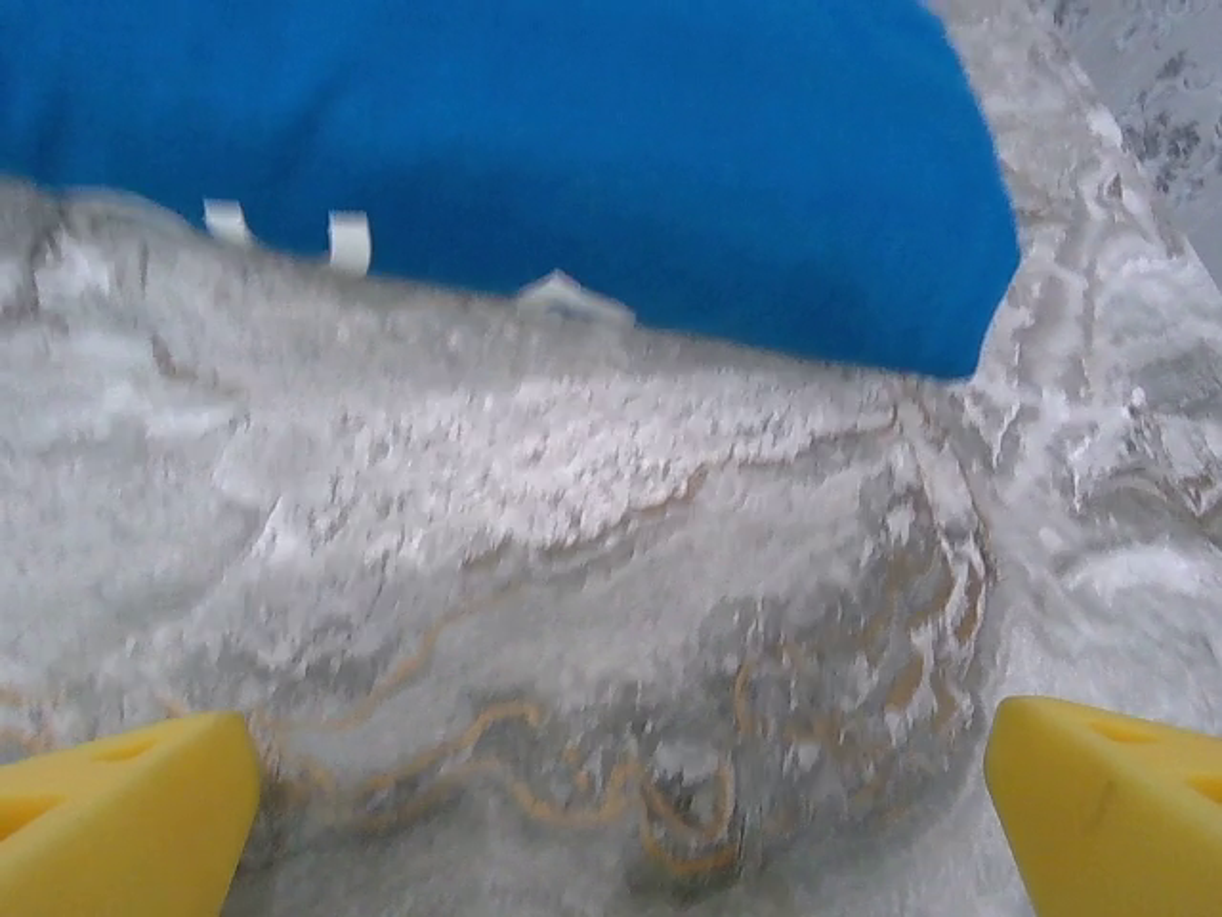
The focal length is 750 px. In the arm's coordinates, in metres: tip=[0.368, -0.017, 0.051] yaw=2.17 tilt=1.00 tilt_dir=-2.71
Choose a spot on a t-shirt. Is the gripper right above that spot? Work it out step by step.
T-shirt: at (573, 151)
Where the gripper would land: (570, 778)
Offset right in the image ≈ -0.010 m
Offset up in the image ≈ 0.097 m
Image right, in the arm's axes = (cos(yaw), sin(yaw)) = (cos(2.17), sin(2.17)) = (-0.564, 0.826)
Image up, in the arm's axes = (-sin(yaw), cos(yaw)) = (-0.826, -0.564)
Move = offset right × image right + offset up × image up = -0.010 × (-0.564, 0.826) + 0.097 × (-0.826, -0.564) = (-0.074, -0.063) m
New position = tip + move = (0.368, -0.017) + (-0.074, -0.063) = (0.294, -0.080) m
Distance to move = √((-0.074)² + (-0.063)²) = 0.097 m
Lined up (within 0.02 m)? 0.097 ≥ 0.02, so no
